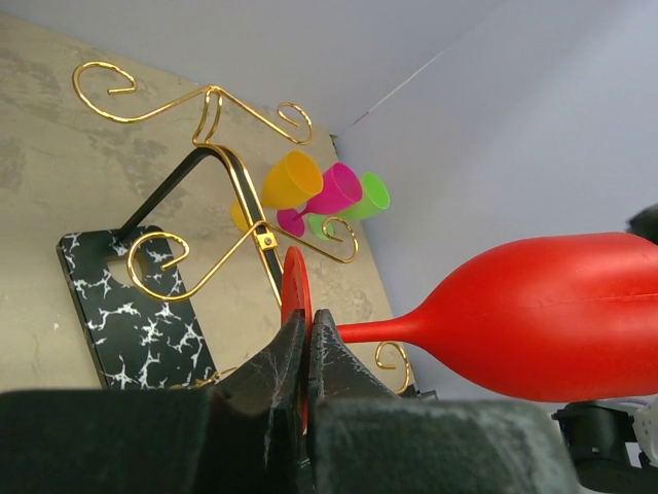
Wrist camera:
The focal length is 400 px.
the depth at the surface at 570,74 in inches? Format: JSON Answer: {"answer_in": 30.5}
For this image, determine the depth of the surface at 87,19. Measure in inches. Format: JSON Answer: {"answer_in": 24.8}
What's the 3D distance the surface at 87,19 to the surface at 232,290 in inches? Format: JSON Answer: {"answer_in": 19.3}
Need the closer of the surface at 132,318 and the surface at 232,290 to the camera. Format: JSON Answer: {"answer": "surface at 132,318"}
Depth-wise, the surface at 230,54 or the surface at 450,152: which comes first? Format: JSON Answer: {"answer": "surface at 230,54"}
Along the viewing direction, how far away is the surface at 514,83 in inches? Format: JSON Answer: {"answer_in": 33.2}
